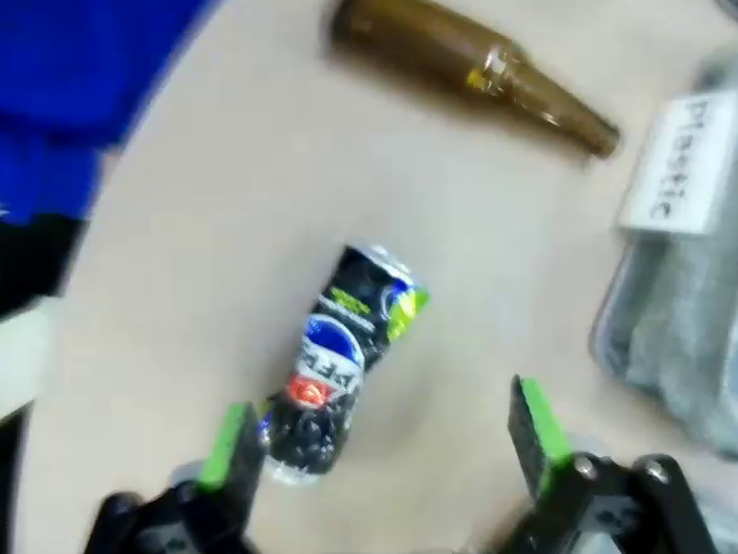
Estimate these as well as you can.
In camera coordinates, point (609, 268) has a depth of 27.5 cm.
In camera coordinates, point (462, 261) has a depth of 27.8 cm.
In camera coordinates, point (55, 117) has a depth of 29.3 cm.
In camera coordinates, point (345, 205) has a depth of 28.0 cm.
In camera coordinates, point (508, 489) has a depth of 27.3 cm.
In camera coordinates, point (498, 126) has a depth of 27.9 cm.
